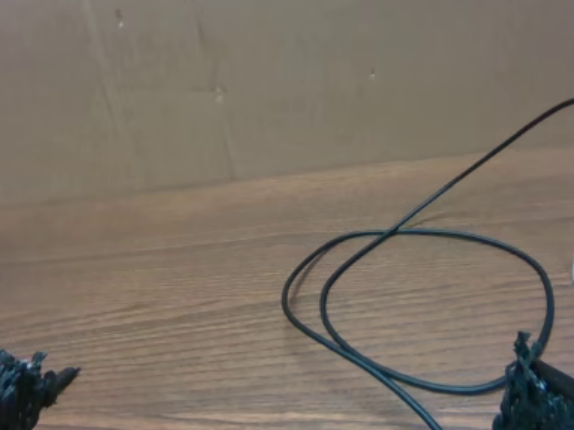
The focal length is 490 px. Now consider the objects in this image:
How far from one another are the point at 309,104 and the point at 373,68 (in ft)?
0.29

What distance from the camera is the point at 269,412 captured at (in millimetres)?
315

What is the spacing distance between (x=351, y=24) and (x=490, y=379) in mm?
406

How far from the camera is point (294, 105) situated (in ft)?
1.98

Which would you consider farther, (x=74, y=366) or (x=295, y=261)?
(x=295, y=261)

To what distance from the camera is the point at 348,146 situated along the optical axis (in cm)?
61.9

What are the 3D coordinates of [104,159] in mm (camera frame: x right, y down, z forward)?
(-256, -78, 670)

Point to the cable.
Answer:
(445, 234)

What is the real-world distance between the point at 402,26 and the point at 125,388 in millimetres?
464

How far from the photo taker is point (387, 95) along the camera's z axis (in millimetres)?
584

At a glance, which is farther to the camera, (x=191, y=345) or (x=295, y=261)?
(x=295, y=261)

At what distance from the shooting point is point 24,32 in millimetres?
600

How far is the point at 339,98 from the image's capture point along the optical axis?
592mm

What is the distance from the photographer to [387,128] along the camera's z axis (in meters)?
0.60

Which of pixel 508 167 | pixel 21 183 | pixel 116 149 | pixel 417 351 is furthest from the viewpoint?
pixel 21 183

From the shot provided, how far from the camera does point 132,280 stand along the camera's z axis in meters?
0.48

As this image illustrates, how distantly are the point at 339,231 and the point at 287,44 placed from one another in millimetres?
237

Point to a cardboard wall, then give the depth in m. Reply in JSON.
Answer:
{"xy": [251, 56], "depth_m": 0.582}

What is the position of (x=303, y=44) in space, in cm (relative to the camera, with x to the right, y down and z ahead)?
(1.9, -20.1, 56.8)
